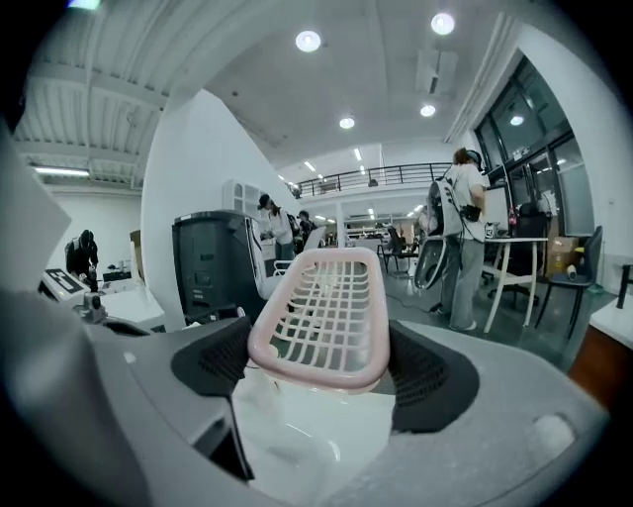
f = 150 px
Looking at this photo, what's the depth of the spot at pixel (x=198, y=174) (m)?
Answer: 1.74
Estimate depth: the spot at pixel (x=416, y=159). Use m.
Answer: 4.65
Can you tell how far the spot at pixel (x=343, y=190) is from the camera (m)?
Answer: 5.77
How far away does the spot at pixel (x=196, y=216) sit from the point where this was shot (m)?
Answer: 0.87
I'd like to know the distance between the spot at pixel (x=198, y=174) and the spot at pixel (x=196, y=216). Use m.
Answer: 1.52
depth of the spot at pixel (x=341, y=233)
Use m.
Answer: 5.90
